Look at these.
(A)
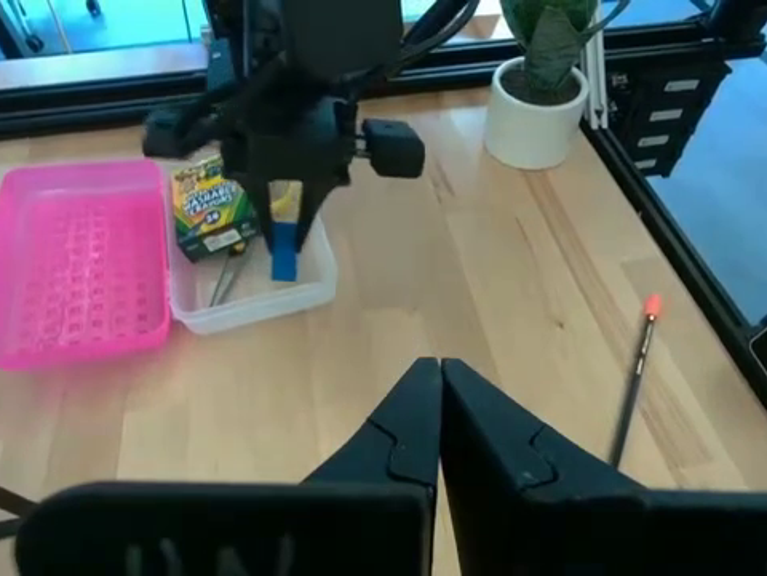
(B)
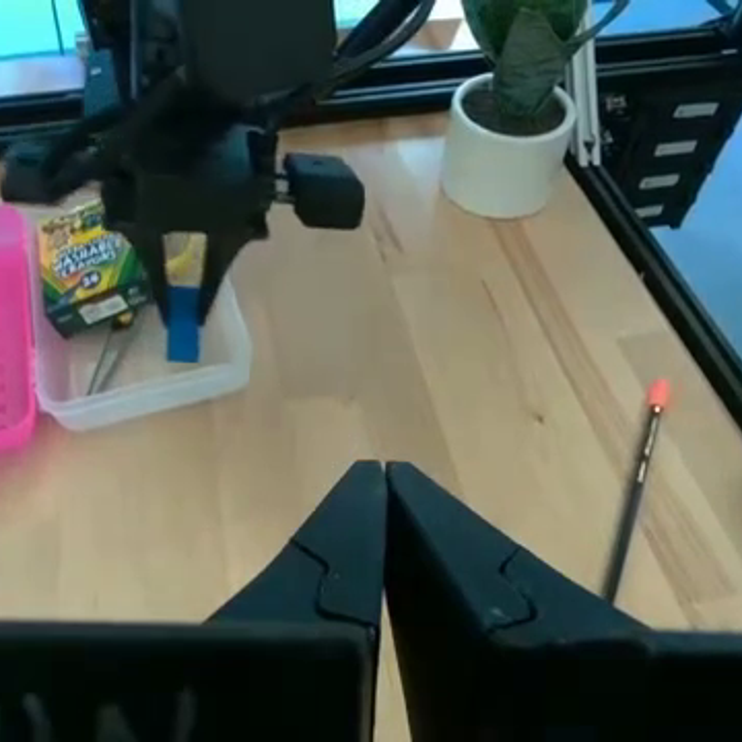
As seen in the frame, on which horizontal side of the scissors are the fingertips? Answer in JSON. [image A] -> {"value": "right"}
